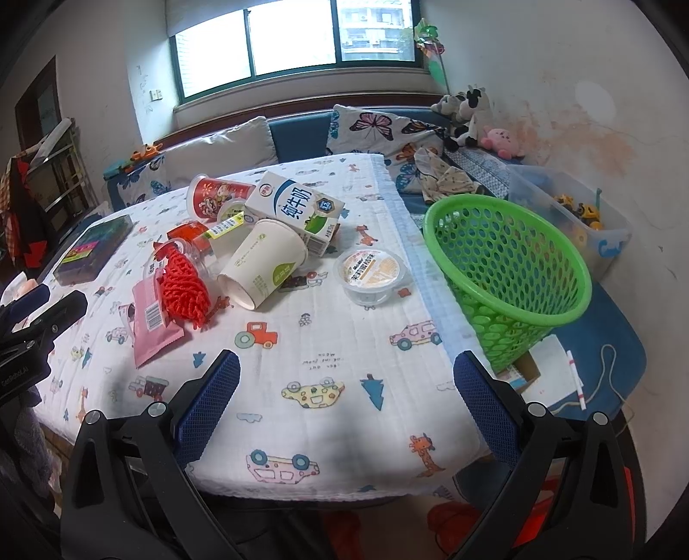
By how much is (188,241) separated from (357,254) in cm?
27.4

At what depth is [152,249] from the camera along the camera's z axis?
15.97 inches

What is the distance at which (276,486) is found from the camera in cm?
14.6

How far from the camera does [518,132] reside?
91.9 centimetres

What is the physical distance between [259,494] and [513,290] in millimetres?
517

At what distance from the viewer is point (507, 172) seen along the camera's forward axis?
0.86 m

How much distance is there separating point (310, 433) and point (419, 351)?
115 mm

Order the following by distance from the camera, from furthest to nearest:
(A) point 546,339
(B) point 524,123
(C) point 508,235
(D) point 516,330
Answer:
(B) point 524,123 → (A) point 546,339 → (C) point 508,235 → (D) point 516,330

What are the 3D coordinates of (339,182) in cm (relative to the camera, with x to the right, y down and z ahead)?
(-1.5, -19.5, 51.6)

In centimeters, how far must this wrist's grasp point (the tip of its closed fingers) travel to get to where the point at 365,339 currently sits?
11.1

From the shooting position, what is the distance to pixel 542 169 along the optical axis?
2.433ft

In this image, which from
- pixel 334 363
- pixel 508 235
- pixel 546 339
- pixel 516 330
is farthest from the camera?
pixel 546 339

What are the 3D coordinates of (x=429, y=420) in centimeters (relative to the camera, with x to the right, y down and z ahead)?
(6.3, 10.8, 17.5)

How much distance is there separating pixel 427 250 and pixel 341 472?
0.863ft

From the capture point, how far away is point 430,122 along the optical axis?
48.15 inches

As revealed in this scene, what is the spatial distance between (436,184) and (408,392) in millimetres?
1061

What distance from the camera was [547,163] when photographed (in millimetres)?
802

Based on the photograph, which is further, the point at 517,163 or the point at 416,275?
the point at 517,163

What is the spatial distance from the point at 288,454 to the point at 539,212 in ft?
2.80

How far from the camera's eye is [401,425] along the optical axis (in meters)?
0.17

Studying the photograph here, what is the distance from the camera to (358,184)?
0.50m

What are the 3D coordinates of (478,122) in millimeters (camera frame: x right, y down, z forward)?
(646, -762, 1027)

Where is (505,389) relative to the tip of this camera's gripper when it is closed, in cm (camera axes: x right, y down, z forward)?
(5.4, 0.2, -5.4)

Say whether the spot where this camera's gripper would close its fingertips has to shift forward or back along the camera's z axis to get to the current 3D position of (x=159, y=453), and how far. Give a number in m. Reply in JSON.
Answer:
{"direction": "back", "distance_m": 0.085}

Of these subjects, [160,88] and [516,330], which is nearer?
[516,330]

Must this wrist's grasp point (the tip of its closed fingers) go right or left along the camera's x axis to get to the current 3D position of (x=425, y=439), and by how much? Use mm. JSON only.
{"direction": "right", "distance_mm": 57}

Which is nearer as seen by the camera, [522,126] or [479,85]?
[522,126]
